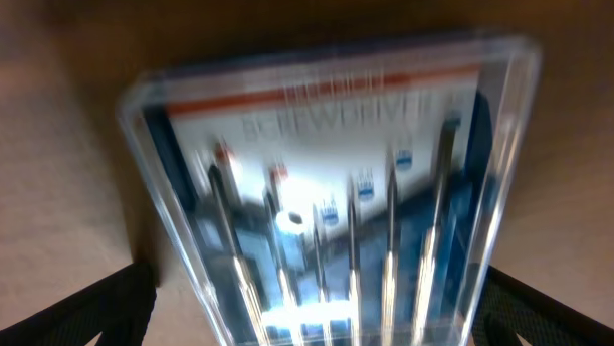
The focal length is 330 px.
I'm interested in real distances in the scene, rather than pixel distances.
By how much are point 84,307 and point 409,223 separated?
7.8cm

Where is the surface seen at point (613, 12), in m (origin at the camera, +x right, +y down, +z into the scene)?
(0.062, -0.032, 0.065)

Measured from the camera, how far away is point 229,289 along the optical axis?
0.299 feet

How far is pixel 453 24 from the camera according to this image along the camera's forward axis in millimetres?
64

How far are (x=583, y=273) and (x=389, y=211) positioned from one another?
0.079 m

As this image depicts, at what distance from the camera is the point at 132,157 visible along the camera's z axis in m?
0.076

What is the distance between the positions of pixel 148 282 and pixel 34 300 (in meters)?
0.040

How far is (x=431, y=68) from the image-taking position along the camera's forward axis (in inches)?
2.67

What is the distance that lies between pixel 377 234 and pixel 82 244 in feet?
0.265

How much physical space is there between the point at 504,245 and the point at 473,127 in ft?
0.153

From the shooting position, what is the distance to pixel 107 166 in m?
0.077

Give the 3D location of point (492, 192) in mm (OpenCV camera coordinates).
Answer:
(49, 5, 86)

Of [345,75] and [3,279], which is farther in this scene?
[3,279]

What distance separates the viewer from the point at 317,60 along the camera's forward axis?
0.065 m

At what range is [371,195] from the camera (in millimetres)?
81

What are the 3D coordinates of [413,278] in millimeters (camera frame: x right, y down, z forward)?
(31, 31, 96)

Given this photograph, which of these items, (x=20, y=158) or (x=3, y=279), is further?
(x=3, y=279)

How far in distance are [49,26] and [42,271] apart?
0.233 feet

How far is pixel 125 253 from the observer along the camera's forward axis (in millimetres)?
92

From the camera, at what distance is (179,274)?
3.84 inches

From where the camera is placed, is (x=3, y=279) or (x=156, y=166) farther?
(x=3, y=279)
